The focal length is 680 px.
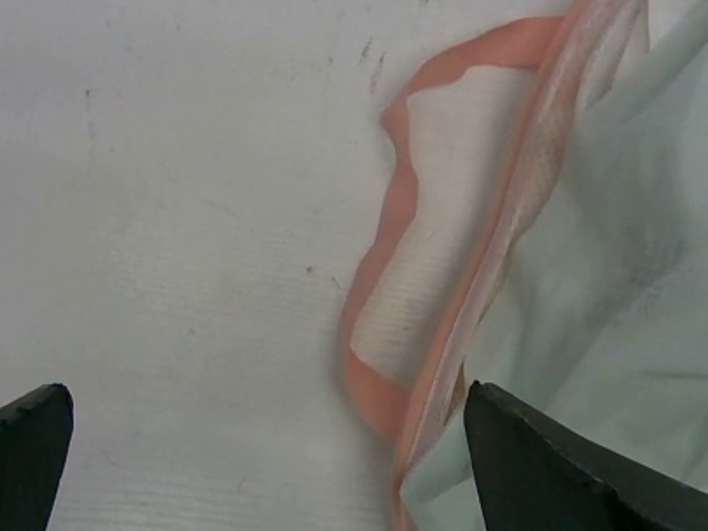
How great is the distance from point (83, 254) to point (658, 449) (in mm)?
233

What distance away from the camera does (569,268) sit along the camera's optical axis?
258 millimetres

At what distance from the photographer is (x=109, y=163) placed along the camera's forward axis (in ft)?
0.946

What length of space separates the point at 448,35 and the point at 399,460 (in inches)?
7.24

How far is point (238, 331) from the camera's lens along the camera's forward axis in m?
0.281

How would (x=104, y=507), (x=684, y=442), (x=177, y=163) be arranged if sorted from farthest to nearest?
(x=177, y=163), (x=104, y=507), (x=684, y=442)

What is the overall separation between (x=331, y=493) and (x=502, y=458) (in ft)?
0.530

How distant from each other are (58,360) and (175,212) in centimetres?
7.9

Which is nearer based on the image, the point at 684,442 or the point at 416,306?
the point at 684,442

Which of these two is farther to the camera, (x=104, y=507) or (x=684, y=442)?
(x=104, y=507)

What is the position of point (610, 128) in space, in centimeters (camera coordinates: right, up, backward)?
(9.7, 5.2, -26.4)

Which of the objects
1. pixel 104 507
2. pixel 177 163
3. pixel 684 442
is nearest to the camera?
pixel 684 442

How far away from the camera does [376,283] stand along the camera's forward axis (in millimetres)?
286

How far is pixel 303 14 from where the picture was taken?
30.4 cm

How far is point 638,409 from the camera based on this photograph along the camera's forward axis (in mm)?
237

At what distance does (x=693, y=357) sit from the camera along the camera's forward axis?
0.769ft

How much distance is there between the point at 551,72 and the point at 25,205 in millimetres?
223

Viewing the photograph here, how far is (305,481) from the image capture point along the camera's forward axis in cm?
27.3

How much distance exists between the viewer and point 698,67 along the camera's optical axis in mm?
254

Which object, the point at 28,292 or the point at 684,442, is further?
the point at 28,292

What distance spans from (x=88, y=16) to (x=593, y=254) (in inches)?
9.29

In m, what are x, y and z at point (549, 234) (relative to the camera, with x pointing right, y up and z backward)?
(0.073, 0.011, -0.261)

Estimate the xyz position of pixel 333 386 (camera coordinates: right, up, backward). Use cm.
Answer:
(-0.9, -5.0, -27.9)
